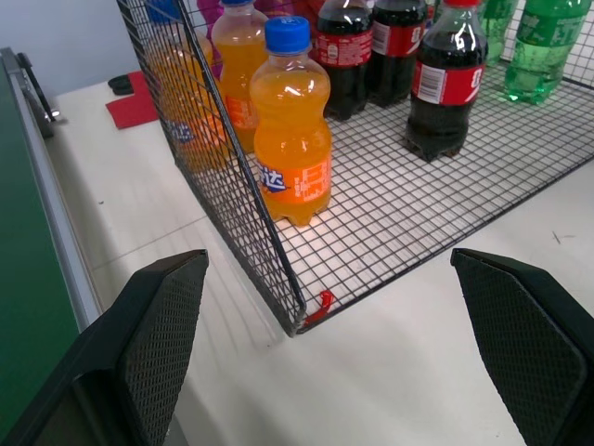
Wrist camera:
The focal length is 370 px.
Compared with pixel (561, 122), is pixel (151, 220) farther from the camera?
No

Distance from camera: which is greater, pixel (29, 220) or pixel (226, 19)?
Pixel (226, 19)

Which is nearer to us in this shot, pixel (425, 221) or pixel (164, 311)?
Pixel (164, 311)

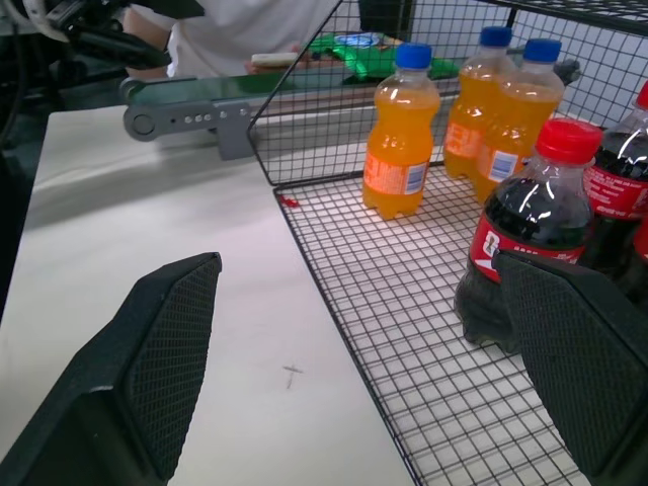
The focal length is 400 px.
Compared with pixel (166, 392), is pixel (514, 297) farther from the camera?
Yes

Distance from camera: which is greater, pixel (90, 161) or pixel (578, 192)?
Pixel (90, 161)

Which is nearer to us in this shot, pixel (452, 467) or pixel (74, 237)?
Pixel (452, 467)

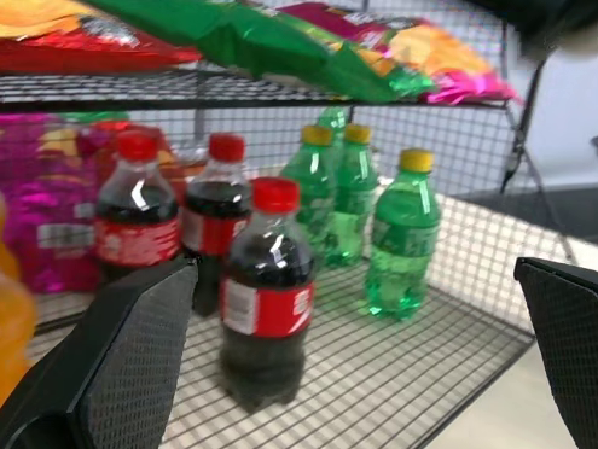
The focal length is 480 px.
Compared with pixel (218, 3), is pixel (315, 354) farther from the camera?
Yes

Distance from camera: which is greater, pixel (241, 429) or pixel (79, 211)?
Pixel (79, 211)

